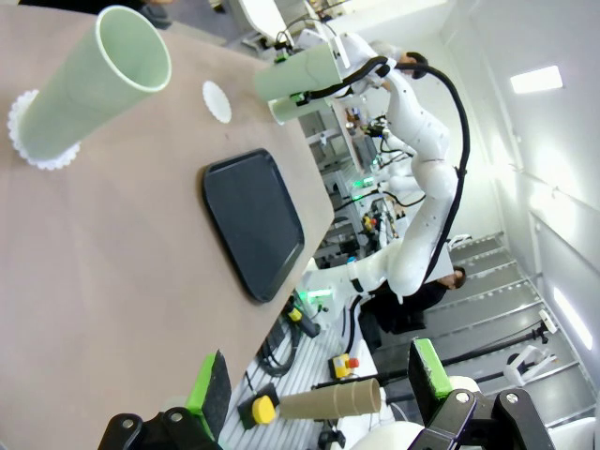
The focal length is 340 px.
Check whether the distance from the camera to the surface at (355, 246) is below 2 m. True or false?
false
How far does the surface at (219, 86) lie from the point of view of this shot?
0.69 m
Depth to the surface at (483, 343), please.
3.42 m
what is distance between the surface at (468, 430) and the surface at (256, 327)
0.50 m
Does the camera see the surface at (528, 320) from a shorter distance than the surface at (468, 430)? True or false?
false
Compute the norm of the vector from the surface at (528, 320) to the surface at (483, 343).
0.64 m
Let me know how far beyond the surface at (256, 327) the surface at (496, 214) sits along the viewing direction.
4.46 m
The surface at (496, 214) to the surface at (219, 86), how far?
5.52 m
